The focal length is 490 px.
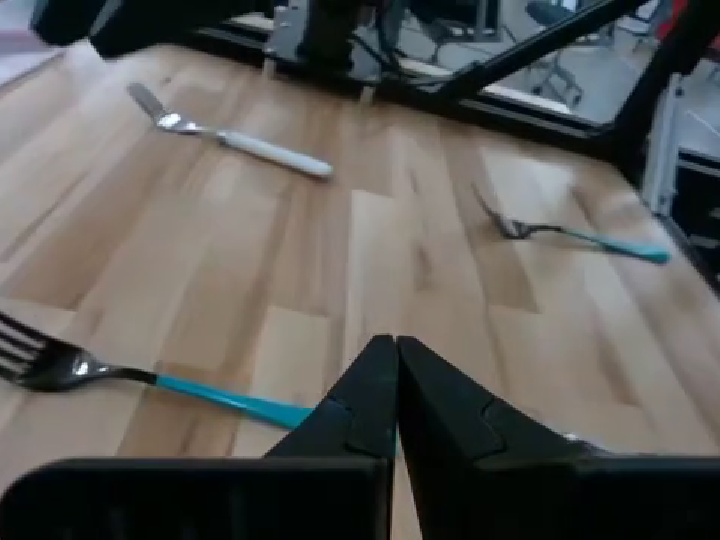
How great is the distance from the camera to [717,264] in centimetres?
65.2

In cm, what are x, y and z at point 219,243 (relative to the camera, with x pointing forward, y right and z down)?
(29.4, -8.5, -1.6)

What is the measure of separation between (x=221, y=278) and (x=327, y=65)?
330 mm

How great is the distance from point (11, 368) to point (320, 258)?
170mm

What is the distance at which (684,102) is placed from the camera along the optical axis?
0.519 meters

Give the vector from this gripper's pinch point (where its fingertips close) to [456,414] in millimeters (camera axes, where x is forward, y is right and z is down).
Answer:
(-41, 5, 0)

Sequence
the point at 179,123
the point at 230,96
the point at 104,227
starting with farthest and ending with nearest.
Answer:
the point at 230,96, the point at 179,123, the point at 104,227

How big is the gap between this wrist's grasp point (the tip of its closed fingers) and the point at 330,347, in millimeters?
150

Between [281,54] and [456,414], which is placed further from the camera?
[281,54]

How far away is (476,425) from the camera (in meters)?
0.066

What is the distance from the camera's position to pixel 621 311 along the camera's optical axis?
353 mm

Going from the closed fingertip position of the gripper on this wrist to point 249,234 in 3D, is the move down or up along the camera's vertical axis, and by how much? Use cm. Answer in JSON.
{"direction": "up", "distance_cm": 4.2}

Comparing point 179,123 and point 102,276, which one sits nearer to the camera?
point 102,276

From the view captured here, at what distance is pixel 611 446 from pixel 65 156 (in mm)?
373

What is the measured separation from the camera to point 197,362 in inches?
8.95

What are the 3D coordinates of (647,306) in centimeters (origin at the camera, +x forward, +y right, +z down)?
(36.7, 21.7, 2.8)

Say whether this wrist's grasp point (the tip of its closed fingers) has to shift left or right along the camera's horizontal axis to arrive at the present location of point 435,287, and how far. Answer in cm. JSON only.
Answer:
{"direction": "right", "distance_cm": 4.0}

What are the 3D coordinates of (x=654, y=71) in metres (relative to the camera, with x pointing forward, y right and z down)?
(0.519, 0.314, -0.212)

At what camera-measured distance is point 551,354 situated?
29.7cm

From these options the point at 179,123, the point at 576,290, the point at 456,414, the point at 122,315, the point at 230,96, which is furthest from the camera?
the point at 230,96

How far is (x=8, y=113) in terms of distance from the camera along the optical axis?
1.105 feet

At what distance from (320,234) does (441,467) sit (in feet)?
0.869

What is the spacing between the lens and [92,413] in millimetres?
195

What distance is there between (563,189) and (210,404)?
16.09 inches

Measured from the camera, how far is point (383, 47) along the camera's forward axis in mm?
538

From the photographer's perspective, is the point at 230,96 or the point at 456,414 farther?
the point at 230,96

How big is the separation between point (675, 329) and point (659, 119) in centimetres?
28.1
